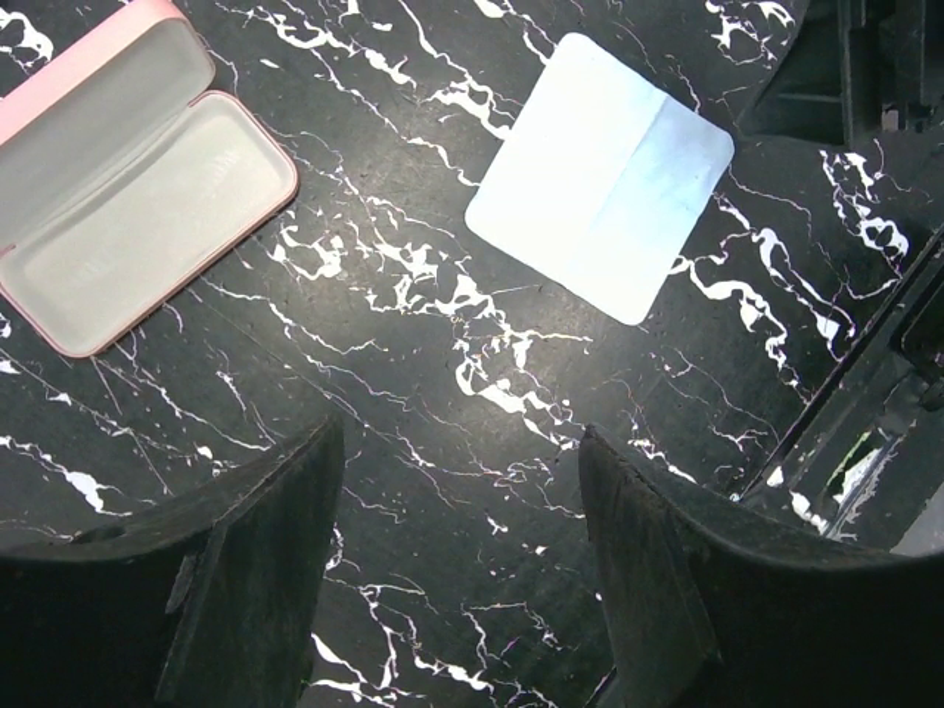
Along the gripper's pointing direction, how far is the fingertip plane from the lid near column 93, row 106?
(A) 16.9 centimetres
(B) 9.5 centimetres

A

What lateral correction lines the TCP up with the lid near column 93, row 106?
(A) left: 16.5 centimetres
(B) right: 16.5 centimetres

A

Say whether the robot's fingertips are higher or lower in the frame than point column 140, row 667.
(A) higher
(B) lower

A

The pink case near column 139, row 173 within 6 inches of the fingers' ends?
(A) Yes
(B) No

B

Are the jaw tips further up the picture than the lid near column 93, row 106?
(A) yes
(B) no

B

